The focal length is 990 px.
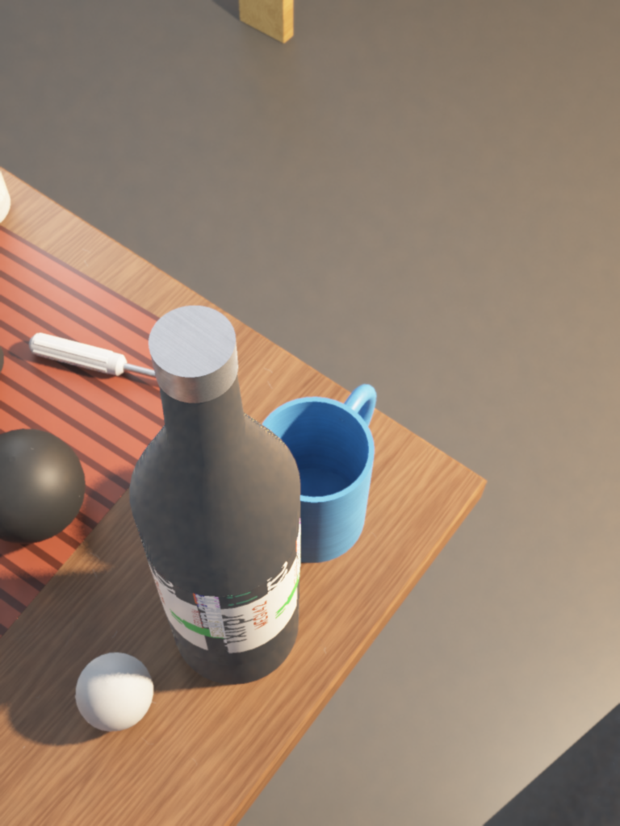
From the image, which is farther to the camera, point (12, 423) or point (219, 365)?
point (12, 423)

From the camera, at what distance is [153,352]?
0.340 meters

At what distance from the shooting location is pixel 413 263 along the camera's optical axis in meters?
1.940

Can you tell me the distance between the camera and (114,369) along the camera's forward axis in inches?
26.73

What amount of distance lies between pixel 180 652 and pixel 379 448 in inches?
7.37

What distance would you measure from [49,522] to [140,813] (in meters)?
0.172

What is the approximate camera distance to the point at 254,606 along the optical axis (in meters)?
0.477

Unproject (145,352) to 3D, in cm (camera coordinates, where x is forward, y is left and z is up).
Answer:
(70.0, 11.6, 4.3)

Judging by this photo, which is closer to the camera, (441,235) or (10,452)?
(10,452)

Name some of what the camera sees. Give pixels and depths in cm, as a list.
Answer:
- bottle (217, 507): 40.3 cm

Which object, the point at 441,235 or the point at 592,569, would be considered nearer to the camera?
the point at 592,569

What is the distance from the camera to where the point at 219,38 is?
2.263 m

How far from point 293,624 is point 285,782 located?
0.984 meters

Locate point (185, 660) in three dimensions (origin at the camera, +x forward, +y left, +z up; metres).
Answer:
(0.587, 0.074, -0.146)

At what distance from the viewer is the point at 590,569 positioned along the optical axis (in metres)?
1.622

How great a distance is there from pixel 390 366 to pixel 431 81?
2.514ft

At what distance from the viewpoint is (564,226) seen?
199.3 centimetres

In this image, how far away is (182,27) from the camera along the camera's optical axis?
2.280m
